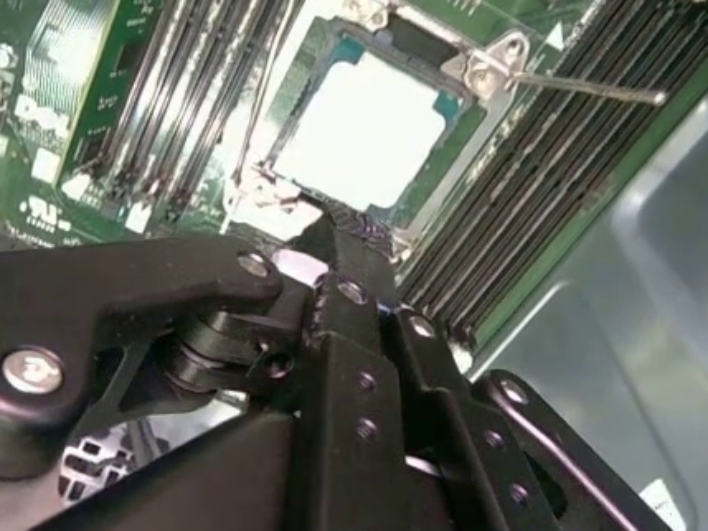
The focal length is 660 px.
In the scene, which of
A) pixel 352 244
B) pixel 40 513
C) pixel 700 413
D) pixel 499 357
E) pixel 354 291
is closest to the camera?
pixel 40 513

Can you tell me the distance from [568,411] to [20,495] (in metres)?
0.186

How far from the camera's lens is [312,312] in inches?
4.39

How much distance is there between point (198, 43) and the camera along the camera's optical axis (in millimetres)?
212

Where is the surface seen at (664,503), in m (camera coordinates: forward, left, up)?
(0.168, -0.077, -0.060)

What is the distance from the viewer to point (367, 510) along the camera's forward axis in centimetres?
6.8

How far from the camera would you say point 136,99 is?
0.218 metres

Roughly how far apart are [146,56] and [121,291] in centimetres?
14.9

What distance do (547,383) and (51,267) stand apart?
0.189m

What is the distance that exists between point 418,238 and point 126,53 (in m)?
0.121

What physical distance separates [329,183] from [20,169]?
0.116 meters

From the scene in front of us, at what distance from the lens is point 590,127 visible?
0.748 feet

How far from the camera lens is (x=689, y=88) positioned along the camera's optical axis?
221 mm

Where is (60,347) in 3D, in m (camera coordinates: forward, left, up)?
(0.071, 0.033, -0.009)

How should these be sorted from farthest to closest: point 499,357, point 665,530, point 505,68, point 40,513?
1. point 499,357
2. point 505,68
3. point 665,530
4. point 40,513

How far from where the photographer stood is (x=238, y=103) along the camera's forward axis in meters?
0.222

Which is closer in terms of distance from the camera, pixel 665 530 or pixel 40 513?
pixel 40 513

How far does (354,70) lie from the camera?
0.210 m

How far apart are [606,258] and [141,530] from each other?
0.680 ft

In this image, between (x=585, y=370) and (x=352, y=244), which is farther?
(x=585, y=370)

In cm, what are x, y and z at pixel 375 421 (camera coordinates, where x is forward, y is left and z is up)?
(8.5, -0.3, -2.0)

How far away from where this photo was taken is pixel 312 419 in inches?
3.17

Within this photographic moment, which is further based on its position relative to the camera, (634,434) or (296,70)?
(296,70)
